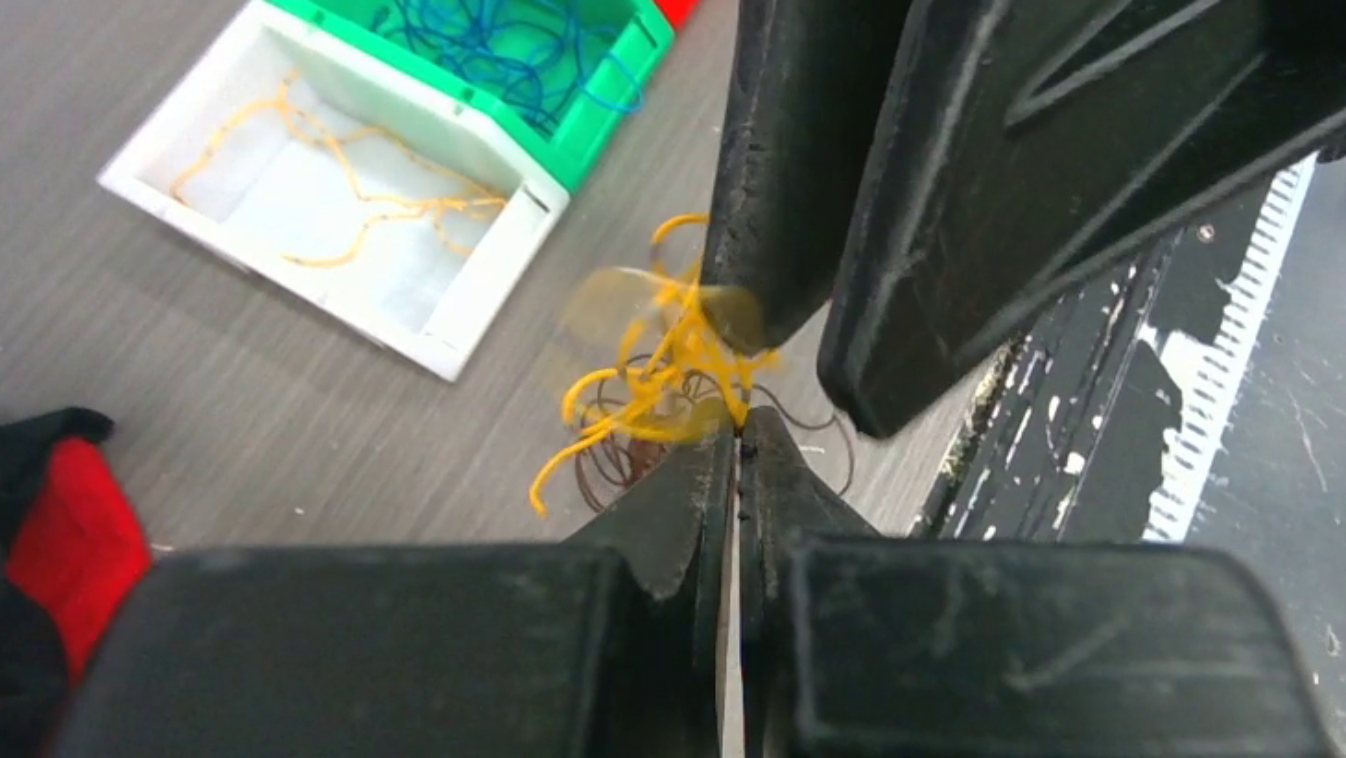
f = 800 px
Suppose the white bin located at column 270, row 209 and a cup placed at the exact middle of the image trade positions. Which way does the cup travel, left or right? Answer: left
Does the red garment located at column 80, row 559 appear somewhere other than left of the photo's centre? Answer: no
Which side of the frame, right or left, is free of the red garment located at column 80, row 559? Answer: right
